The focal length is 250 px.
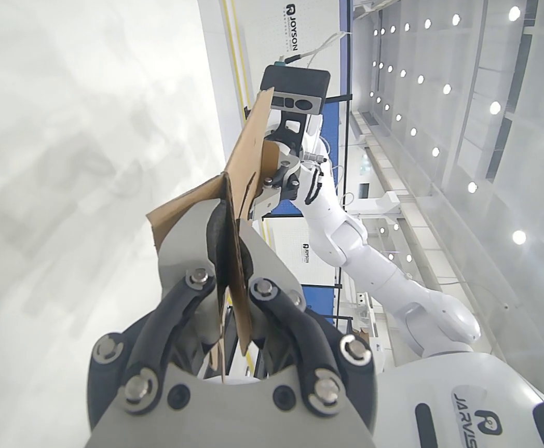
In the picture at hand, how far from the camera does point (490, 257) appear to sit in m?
4.208

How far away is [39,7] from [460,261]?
591.3 cm

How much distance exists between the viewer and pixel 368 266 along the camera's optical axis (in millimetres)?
572

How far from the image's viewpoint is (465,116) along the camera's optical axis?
4497mm

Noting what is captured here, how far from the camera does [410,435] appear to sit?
0.364 metres

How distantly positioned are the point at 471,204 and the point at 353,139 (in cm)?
296.4

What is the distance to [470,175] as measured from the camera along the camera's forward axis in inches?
178.79

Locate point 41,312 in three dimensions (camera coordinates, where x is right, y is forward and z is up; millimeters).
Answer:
(-207, 190, -81)

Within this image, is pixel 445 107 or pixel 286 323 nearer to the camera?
pixel 286 323

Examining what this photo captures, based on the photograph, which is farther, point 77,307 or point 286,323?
point 77,307

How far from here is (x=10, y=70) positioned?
157 mm

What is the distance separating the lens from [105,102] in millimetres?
259

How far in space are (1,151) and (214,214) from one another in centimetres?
19.8

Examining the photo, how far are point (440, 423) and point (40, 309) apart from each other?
20.04 inches

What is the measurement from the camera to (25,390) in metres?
0.171

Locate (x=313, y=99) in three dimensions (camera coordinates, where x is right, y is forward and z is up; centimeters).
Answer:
(4.0, 24.8, 12.2)

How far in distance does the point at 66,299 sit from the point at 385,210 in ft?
20.781

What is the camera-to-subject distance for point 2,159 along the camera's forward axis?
0.515 feet

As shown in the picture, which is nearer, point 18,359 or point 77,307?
point 18,359

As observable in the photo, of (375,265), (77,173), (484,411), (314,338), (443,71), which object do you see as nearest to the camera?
(314,338)

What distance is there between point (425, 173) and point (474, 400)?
6.282 m

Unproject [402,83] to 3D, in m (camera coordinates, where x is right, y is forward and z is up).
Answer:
(2.979, 5.976, 3.230)

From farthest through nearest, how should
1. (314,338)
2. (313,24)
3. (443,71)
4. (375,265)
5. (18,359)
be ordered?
(443,71), (313,24), (375,265), (18,359), (314,338)
